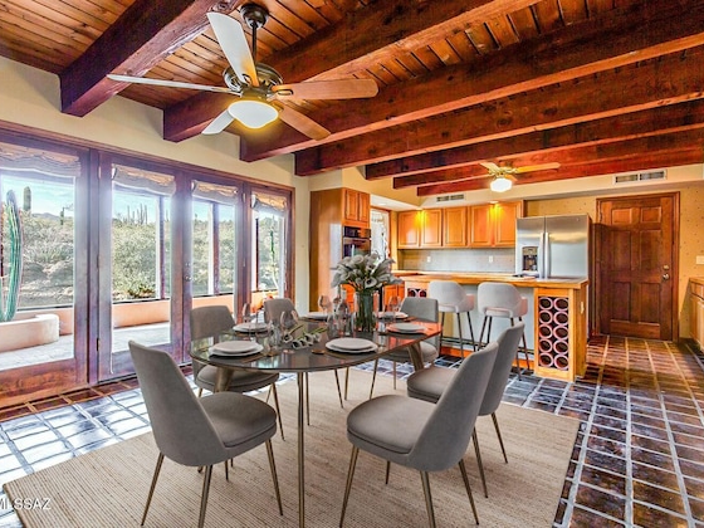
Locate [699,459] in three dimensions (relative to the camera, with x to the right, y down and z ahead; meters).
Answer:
(2.06, 1.16, 2.26)

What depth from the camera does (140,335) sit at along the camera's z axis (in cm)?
373

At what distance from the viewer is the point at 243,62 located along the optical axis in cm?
188

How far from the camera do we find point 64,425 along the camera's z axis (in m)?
2.58

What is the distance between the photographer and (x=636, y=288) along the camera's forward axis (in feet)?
18.7

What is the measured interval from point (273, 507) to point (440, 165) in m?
4.16

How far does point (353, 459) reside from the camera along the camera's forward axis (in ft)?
5.38

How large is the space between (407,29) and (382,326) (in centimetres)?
174

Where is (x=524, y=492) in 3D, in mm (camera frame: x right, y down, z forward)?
(878, 1162, 1923)

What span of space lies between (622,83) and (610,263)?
3.78 metres

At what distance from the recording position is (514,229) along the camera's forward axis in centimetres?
626

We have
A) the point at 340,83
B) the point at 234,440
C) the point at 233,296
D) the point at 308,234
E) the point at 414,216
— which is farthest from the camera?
the point at 414,216

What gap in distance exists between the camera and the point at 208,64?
287 cm

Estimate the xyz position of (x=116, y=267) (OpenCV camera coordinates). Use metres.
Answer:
(-2.24, 0.03, 3.51)

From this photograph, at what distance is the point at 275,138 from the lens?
4.11 meters

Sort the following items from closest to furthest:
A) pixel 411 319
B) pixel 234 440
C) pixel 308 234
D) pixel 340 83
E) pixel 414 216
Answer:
pixel 234 440
pixel 340 83
pixel 411 319
pixel 308 234
pixel 414 216

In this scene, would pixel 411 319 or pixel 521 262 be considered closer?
pixel 411 319

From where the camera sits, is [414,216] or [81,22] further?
[414,216]

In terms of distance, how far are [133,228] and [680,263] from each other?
7.04 meters

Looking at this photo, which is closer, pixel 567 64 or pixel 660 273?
pixel 567 64

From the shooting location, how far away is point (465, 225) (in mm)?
6779

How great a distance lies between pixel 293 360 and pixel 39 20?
2709 millimetres

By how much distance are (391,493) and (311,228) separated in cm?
404
